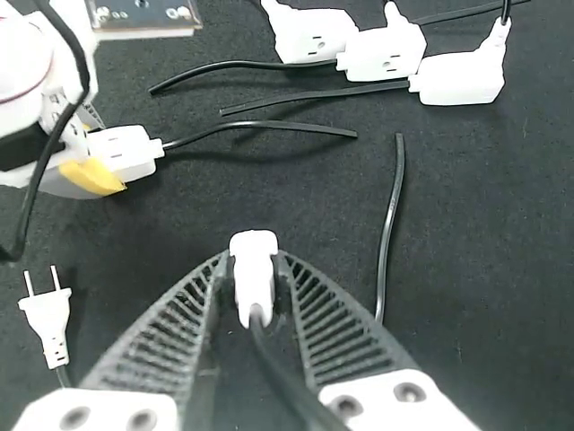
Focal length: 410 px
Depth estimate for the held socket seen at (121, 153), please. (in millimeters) 239 mm.
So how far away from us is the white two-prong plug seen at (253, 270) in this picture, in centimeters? 13 cm.
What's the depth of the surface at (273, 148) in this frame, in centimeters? 26 cm.
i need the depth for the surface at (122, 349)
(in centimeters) 9 cm.
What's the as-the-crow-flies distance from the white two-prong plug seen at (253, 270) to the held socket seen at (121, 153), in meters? 0.15 m.
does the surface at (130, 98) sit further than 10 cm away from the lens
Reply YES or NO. YES.
